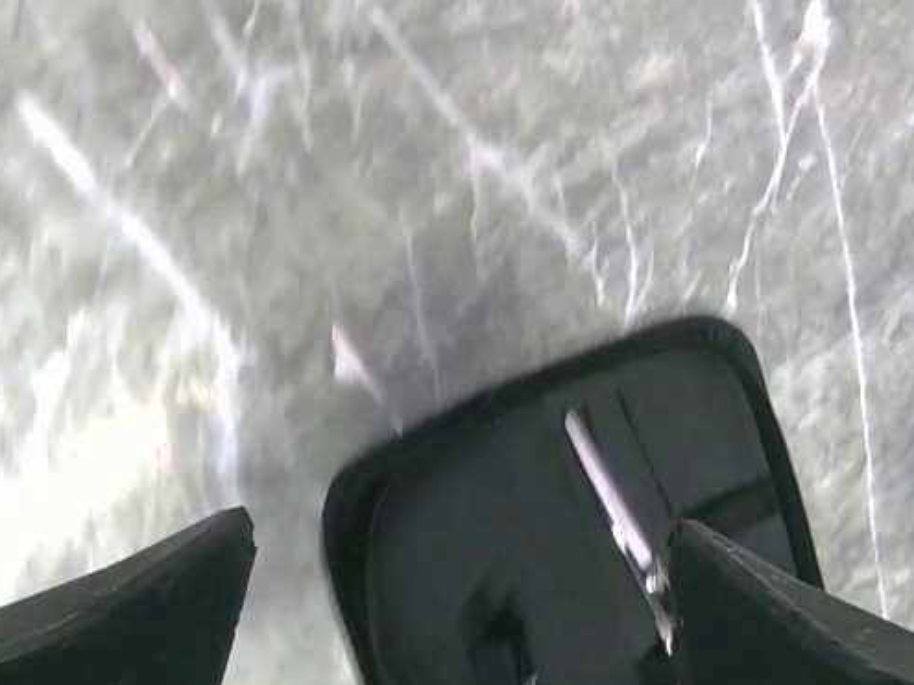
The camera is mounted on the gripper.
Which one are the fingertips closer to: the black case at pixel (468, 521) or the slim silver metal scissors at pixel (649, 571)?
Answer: The black case.
